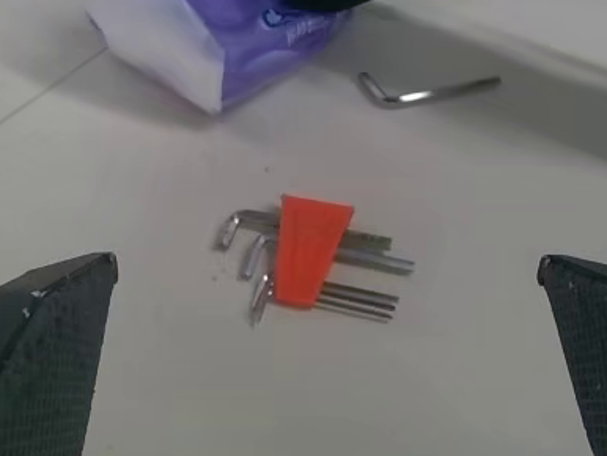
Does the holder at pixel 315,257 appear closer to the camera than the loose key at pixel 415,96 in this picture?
yes
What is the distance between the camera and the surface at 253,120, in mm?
286 mm
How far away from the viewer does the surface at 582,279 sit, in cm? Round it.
9 cm
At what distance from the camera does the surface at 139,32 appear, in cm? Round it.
28 cm
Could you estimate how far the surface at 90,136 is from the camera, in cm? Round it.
27 cm
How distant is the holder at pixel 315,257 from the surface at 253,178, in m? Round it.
0.05 m
